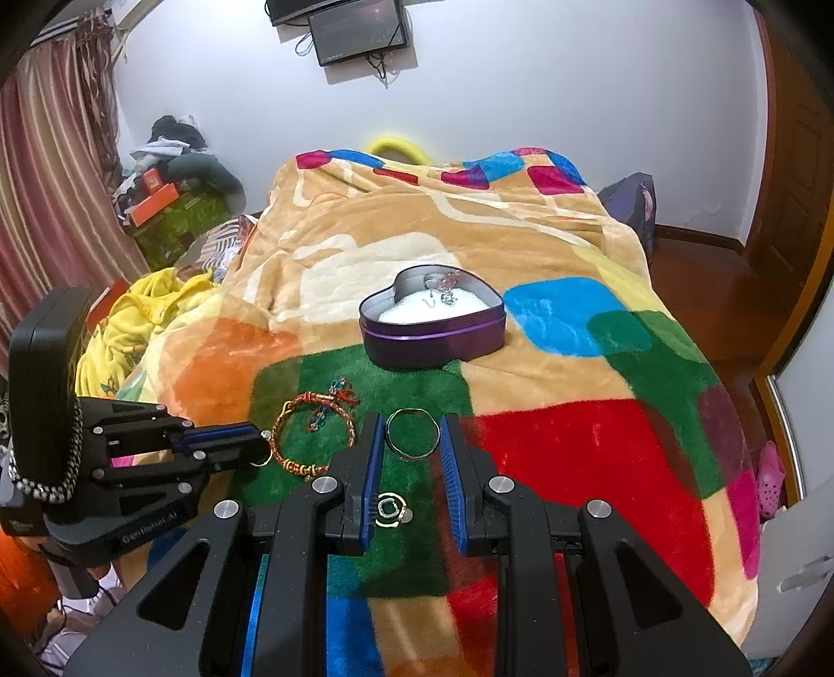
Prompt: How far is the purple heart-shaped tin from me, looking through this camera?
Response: Approximately 0.202 m.

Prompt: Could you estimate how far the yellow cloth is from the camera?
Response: Approximately 0.519 m.

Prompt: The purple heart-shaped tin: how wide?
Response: Approximately 0.100 m.

